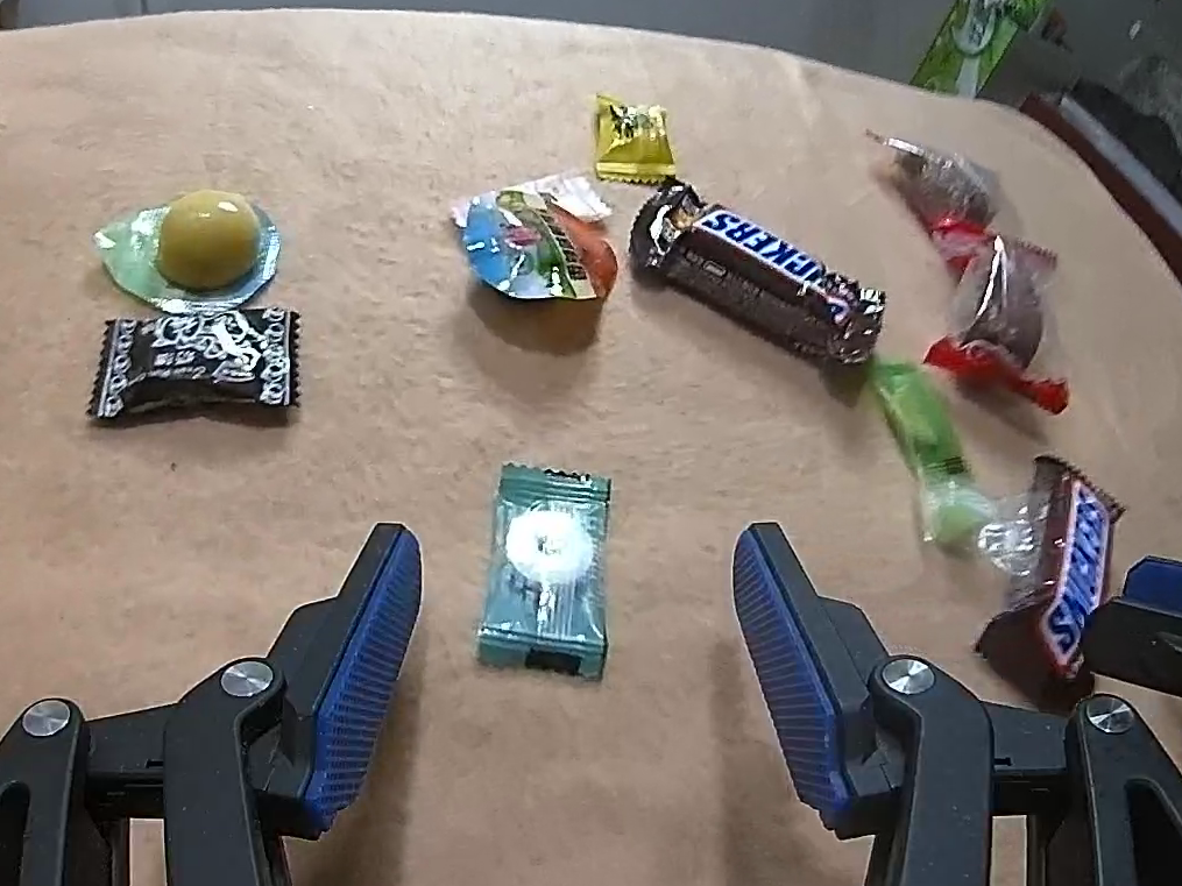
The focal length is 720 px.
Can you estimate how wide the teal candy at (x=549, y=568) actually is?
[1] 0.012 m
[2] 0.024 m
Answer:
2
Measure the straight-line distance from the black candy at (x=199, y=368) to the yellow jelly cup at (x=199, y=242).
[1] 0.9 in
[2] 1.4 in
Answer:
2
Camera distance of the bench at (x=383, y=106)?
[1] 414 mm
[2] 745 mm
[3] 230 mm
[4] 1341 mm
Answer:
3
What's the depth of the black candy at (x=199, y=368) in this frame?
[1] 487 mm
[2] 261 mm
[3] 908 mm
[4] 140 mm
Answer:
4
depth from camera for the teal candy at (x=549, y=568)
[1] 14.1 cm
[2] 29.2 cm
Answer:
1
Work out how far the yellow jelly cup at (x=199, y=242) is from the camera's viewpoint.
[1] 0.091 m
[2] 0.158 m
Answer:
2
